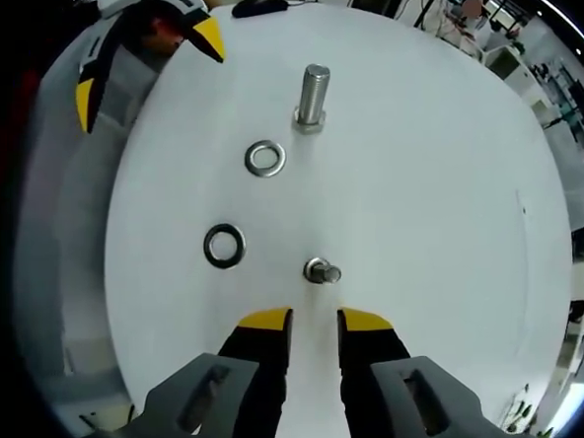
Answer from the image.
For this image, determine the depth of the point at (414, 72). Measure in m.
0.221 m
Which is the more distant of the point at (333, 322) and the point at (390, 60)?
the point at (390, 60)
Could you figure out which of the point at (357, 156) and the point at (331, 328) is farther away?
the point at (357, 156)
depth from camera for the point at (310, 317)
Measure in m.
0.149 m
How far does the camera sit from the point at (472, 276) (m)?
0.158 m
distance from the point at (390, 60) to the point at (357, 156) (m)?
0.206 m
